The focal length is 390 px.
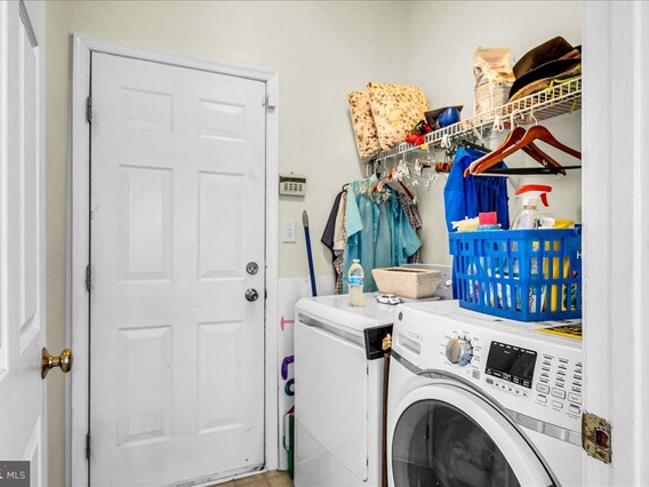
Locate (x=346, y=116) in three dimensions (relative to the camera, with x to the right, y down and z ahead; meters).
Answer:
(0.13, -0.74, 2.27)

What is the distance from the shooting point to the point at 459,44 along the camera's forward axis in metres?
2.05

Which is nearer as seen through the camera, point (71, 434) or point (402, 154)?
point (71, 434)

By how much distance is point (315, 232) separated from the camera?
218 cm

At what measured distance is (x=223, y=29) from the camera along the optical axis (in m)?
1.96

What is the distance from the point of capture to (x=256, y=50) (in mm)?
2034

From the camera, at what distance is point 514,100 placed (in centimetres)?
143

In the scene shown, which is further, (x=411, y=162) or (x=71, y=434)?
(x=411, y=162)

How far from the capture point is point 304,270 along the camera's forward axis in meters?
2.13

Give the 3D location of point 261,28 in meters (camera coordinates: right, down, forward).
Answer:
(-0.33, -1.13, 2.05)

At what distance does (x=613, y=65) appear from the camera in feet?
1.50

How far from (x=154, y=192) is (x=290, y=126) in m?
0.79

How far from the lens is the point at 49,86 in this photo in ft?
4.32

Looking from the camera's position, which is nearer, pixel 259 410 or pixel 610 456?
pixel 610 456

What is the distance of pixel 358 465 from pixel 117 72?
190 cm

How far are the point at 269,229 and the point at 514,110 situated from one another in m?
1.22

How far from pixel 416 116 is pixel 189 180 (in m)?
1.23

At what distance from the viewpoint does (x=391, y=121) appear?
2059 millimetres

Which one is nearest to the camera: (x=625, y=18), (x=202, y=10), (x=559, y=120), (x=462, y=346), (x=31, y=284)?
(x=625, y=18)

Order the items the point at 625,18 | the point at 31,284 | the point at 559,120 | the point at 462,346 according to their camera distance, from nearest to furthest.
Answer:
the point at 625,18 → the point at 31,284 → the point at 462,346 → the point at 559,120

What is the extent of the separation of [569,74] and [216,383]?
1921mm

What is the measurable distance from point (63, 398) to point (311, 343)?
105cm

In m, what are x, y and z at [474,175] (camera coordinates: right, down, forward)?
(0.52, -0.24, 1.37)
